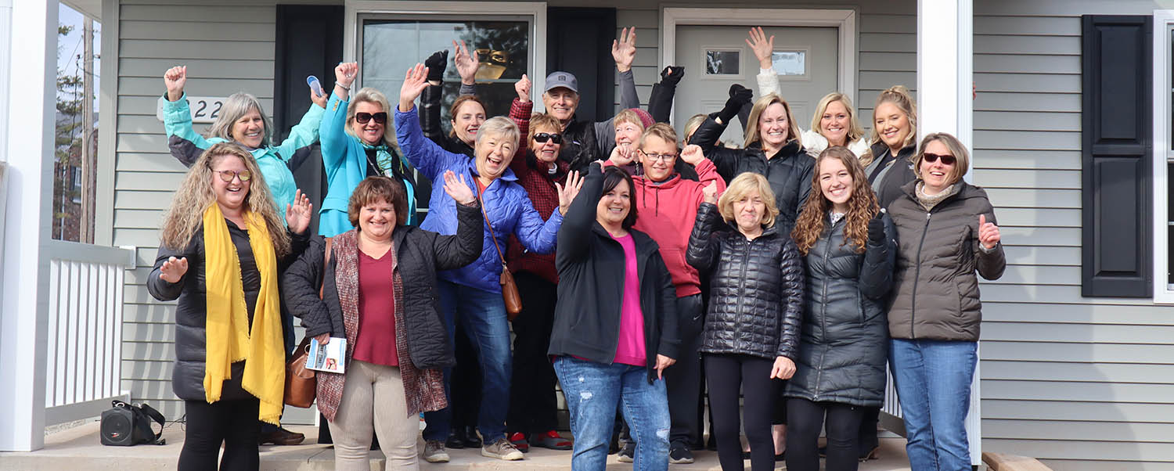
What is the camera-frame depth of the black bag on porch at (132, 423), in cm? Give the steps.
Opposite edges: (100, 422), (165, 422)
Physical span across the line of sight ≈ 32.1 cm
Apparent span = 165 − 100 = 65 px
Focal length ≈ 930 px
Distance from the camera = focal length × physical span / apparent span = 930 × 32.1 / 65 = 459.3 cm
